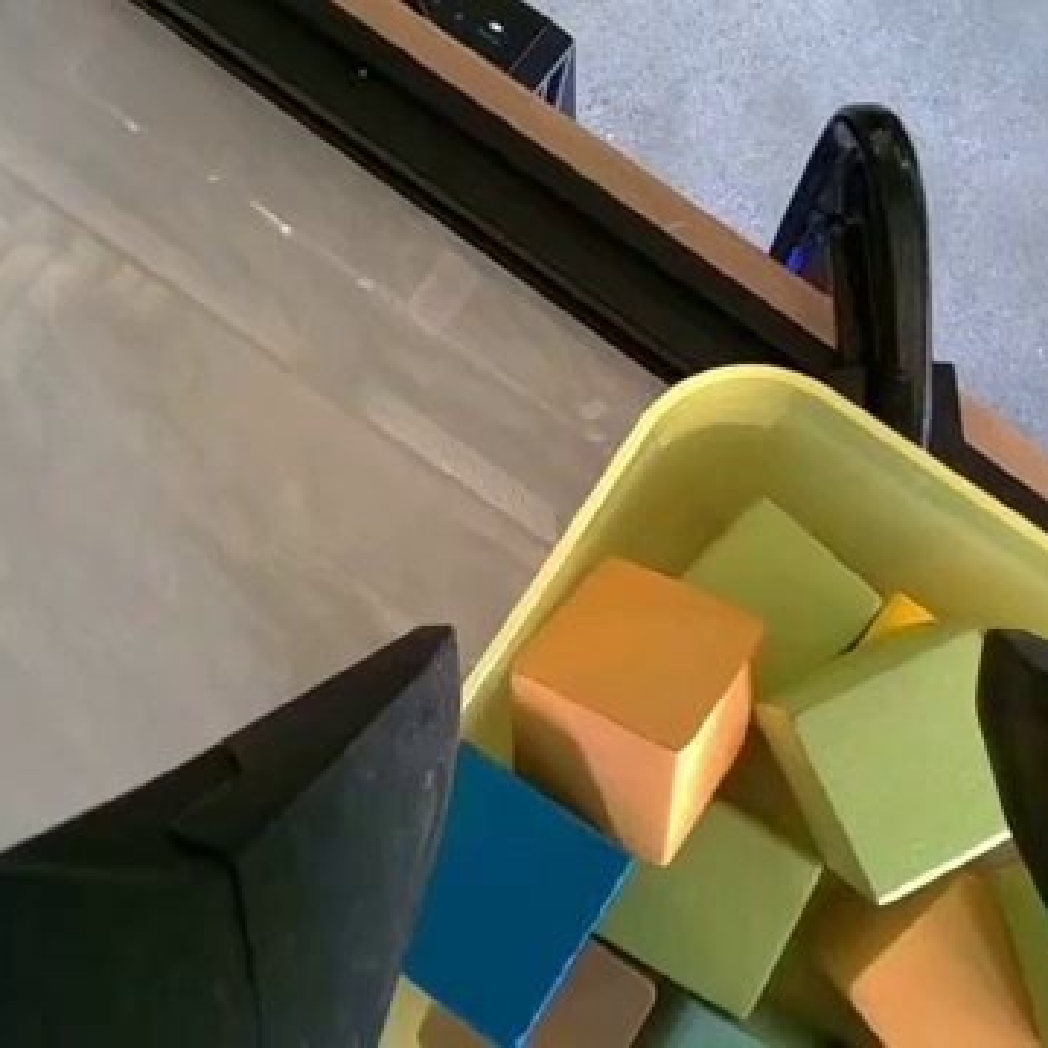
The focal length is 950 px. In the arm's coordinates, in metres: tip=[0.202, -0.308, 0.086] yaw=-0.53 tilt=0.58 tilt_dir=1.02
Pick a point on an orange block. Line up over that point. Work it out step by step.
Orange block: at (633, 668)
Spot straight below the gripper: (689, 698)
Error right in the image ≈ -0.007 m
Error up in the image ≈ 0.004 m
Image right, in the arm's axes = (cos(yaw), sin(yaw)) = (cos(-0.53), sin(-0.53)) = (0.863, -0.506)
Image up, in the arm's axes = (-sin(yaw), cos(yaw)) = (0.506, 0.863)
Move = error right × image right + error up × image up = -0.007 × (0.863, -0.506) + 0.004 × (0.506, 0.863) = (-0.004, 0.007) m
Goal = tip + move = (0.202, -0.308) + (-0.004, 0.007) = (0.198, -0.301) m
Length of the move = √((-0.004)² + 0.007²) = 0.008 m
Lined up before moving (within 0.02 m)? 0.008 < 0.02, so yes
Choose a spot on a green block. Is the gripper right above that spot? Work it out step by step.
Green block: at (703, 915)
Spot straight below the gripper: (689, 698)
Error right in the image ≈ 0.004 m
Error up in the image ≈ -0.033 m
Image right, in the arm's axes = (cos(yaw), sin(yaw)) = (cos(-0.53), sin(-0.53)) = (0.863, -0.506)
Image up, in the arm's axes = (-sin(yaw), cos(yaw)) = (0.506, 0.863)
Move = error right × image right + error up × image up = 0.004 × (0.863, -0.506) + (-0.033) × (0.506, 0.863) = (-0.013, -0.031) m
Goal = tip + move = (0.202, -0.308) + (-0.013, -0.031) = (0.189, -0.339) m
Length of the move = √((-0.013)² + (-0.031)²) = 0.034 m
Lined up (within 0.02 m)? 0.034 ≥ 0.02, so no
